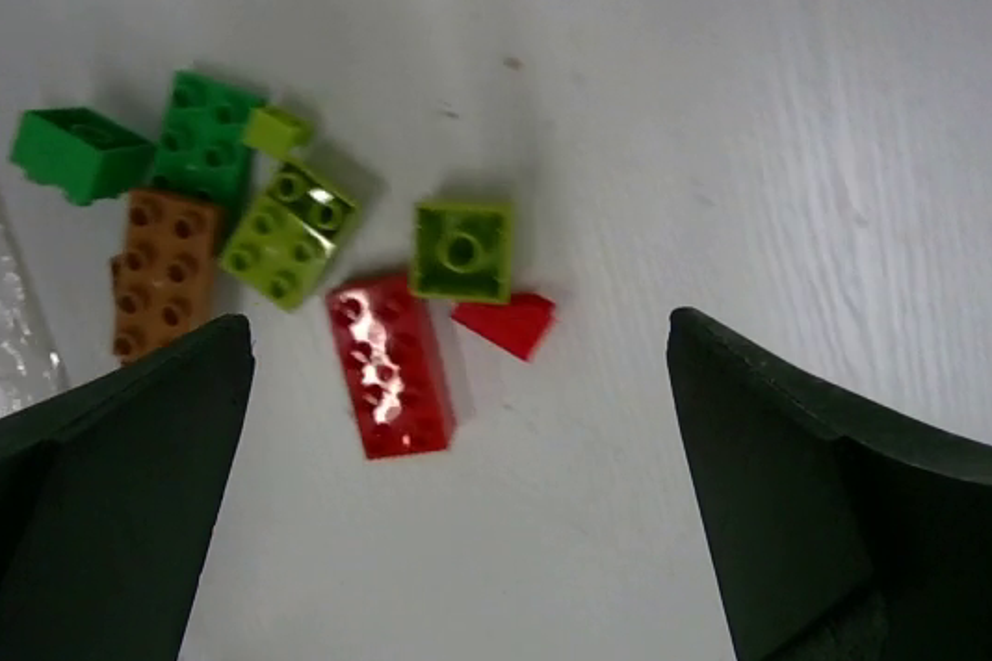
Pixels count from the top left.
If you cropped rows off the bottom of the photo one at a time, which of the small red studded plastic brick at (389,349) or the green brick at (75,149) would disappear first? the small red studded plastic brick
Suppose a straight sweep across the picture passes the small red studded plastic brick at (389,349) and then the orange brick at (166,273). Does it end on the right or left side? left
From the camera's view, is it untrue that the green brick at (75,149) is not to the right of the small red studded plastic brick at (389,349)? no
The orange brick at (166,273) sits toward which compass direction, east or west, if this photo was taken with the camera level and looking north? west
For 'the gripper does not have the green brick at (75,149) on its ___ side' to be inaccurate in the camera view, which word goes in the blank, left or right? left
